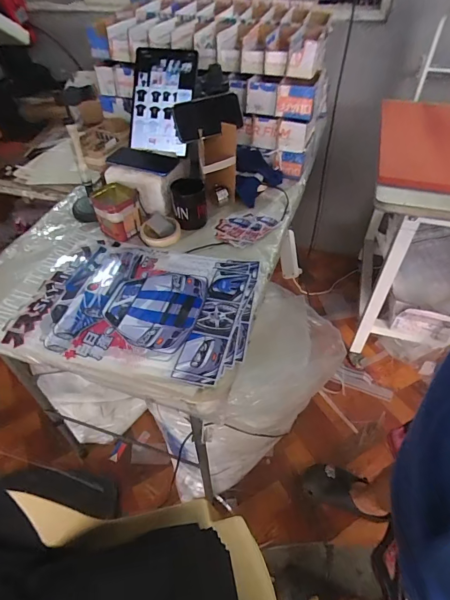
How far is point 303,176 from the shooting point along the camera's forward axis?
1.035 meters

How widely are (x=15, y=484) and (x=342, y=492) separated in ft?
3.480

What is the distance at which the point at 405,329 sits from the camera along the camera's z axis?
134.2 cm

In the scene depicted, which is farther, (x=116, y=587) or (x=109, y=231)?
(x=109, y=231)

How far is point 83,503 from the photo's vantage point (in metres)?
1.118

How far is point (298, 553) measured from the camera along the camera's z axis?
1.049m

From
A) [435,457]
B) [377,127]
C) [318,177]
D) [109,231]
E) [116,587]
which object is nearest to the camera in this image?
[435,457]

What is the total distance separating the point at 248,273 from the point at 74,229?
45.8cm

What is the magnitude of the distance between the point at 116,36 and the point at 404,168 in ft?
3.464

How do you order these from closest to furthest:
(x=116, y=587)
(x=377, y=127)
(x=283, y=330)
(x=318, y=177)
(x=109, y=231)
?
(x=116, y=587)
(x=109, y=231)
(x=283, y=330)
(x=318, y=177)
(x=377, y=127)

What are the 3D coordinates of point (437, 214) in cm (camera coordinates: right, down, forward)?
(43.2, -17.3, 72.4)

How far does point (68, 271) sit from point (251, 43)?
723 mm

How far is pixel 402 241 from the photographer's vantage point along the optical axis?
1005 mm

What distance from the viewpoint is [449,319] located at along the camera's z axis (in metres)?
1.184

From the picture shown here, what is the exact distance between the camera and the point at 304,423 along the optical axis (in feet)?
4.220

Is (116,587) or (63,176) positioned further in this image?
(63,176)

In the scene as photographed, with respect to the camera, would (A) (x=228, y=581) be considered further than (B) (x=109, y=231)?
No

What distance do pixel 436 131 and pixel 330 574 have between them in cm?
147.6

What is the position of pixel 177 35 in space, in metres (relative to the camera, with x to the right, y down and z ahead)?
(-0.123, -0.685, 0.924)

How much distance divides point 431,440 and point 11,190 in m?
1.224

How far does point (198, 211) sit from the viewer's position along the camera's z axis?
0.870 metres

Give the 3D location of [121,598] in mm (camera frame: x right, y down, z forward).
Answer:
(-155, 447, 534)

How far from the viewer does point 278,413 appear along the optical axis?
871 mm
